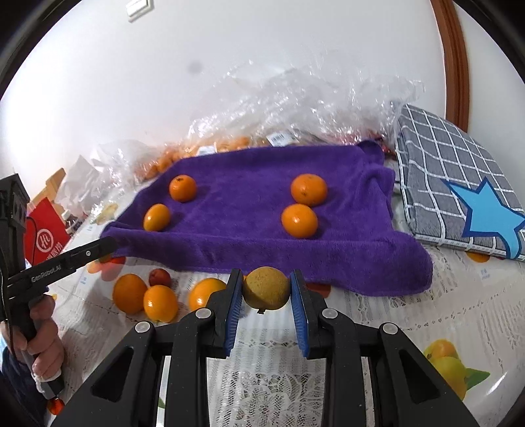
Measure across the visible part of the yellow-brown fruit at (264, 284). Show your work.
True size ≈ 2.4 cm
Opposite edges: (261, 267), (271, 310)
Size in pixels = √((271 - 261)² + (310 - 267)²) = 44 px
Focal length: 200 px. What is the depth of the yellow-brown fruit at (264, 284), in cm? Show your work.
Depth = focal length · true size / size in pixels = 200 · 2.4 / 44 = 10.9 cm
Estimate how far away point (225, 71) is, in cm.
37.4
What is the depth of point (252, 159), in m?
0.33
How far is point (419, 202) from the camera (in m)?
0.18
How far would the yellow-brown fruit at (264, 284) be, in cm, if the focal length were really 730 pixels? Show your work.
Depth = focal length · true size / size in pixels = 730 · 2.4 / 44 = 39.8 cm
